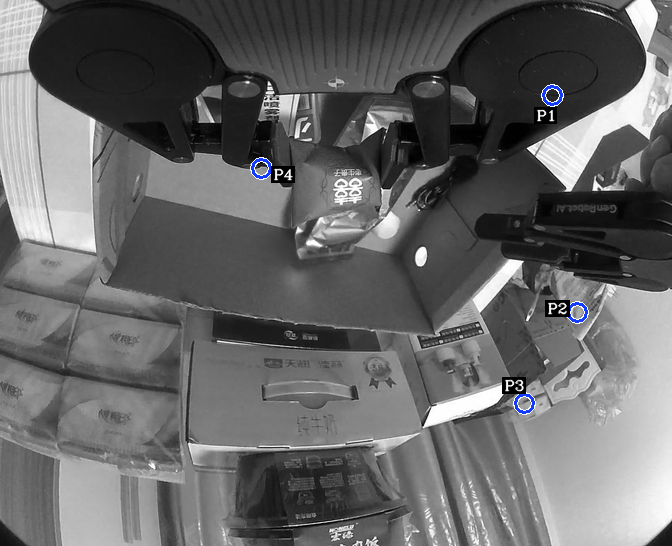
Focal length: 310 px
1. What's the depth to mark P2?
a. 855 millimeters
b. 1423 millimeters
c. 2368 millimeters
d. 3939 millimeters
a. 855 millimeters
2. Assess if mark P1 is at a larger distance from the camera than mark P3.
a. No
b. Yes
a. No
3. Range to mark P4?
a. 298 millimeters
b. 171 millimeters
a. 298 millimeters
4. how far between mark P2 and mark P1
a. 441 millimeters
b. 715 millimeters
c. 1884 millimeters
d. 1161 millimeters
d. 1161 millimeters
